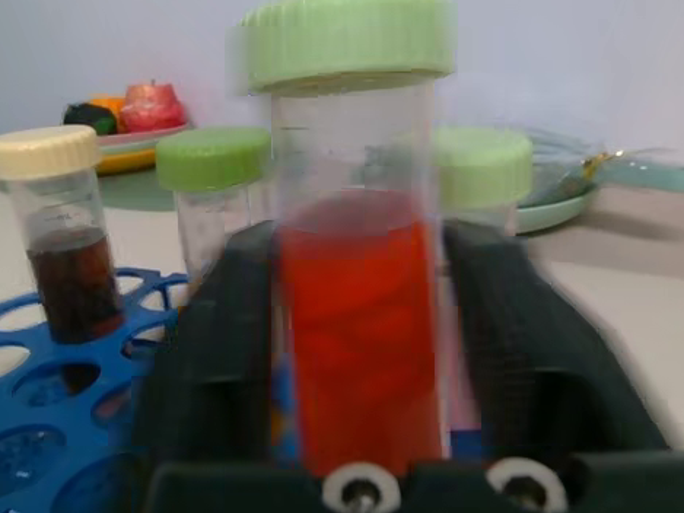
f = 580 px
1. please estimate depth for the red tube @ (362, 325)
I need it in m. No need to be exact.
0.10 metres
2. What's the range from the camera to point (390, 38)? I need it in m. No need to be exact.
0.08 metres
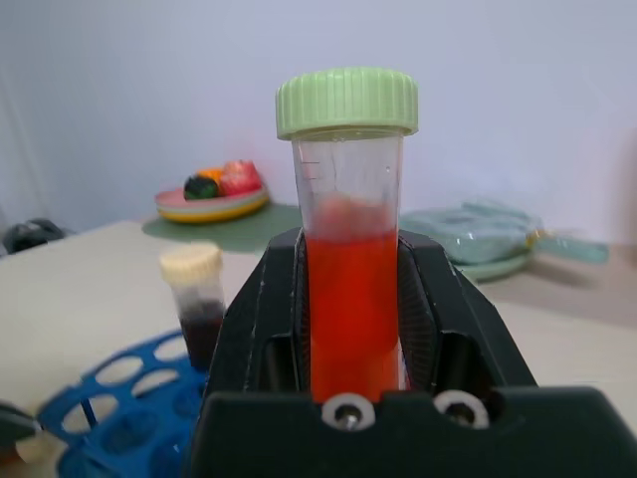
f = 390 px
3. please estimate depth for the pale green cap @ (347, 104)
I need it in m. No need to be exact.
0.07 metres
4. What's the range from the camera to point (250, 210)? I need it in m. No need to be exact.
0.73 metres
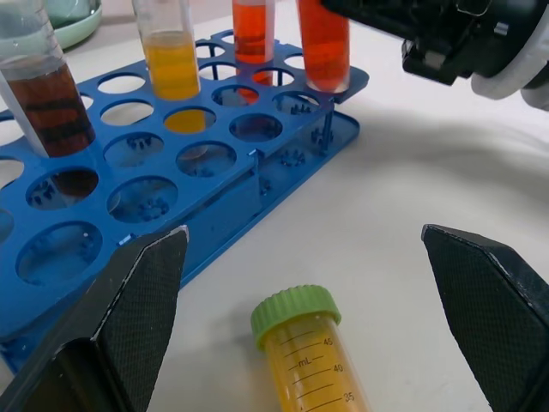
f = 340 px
5. please estimate depth for the green cap @ (296, 308)
I need it in m. No need to be exact.
0.13 metres
6. What's the range from the camera to point (529, 51)? I need it in m. No need to be exact.
0.15 metres
